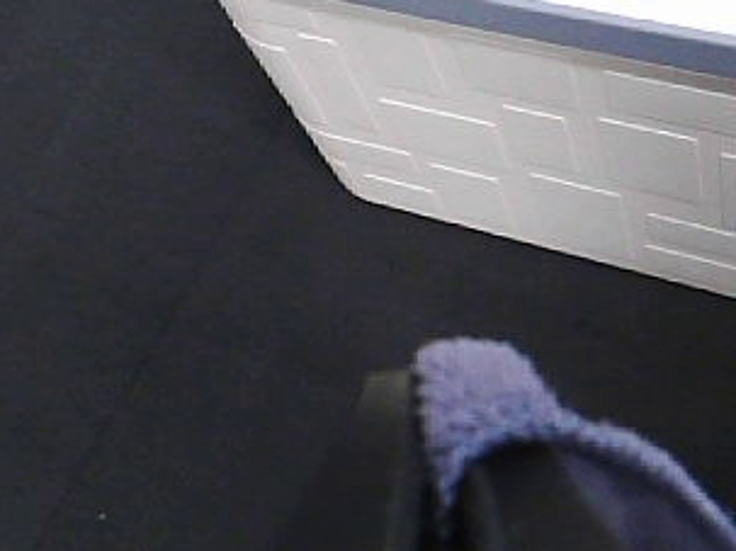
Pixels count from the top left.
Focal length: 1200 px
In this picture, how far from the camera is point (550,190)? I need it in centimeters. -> 51.7
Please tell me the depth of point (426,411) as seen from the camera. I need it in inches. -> 4.3
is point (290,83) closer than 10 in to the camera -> No.
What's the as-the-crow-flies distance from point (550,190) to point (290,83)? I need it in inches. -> 4.9
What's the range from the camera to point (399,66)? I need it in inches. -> 18.9
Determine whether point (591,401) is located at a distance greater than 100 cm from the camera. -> No.
